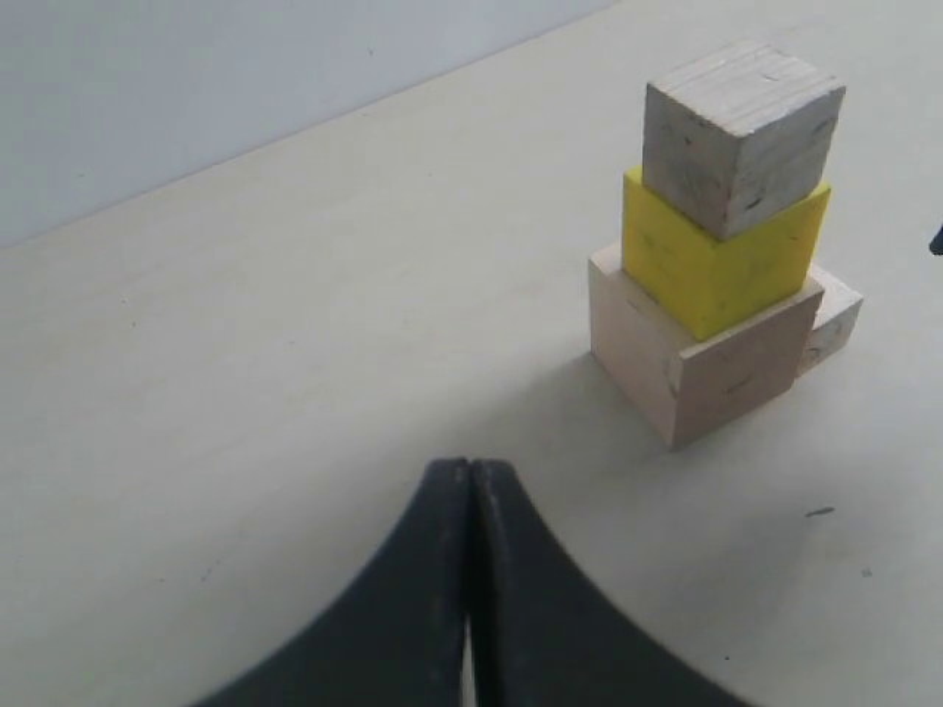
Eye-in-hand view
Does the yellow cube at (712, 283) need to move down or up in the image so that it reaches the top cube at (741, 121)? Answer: up
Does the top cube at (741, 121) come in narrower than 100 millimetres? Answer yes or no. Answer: yes
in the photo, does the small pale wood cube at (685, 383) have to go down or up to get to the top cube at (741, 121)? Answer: up
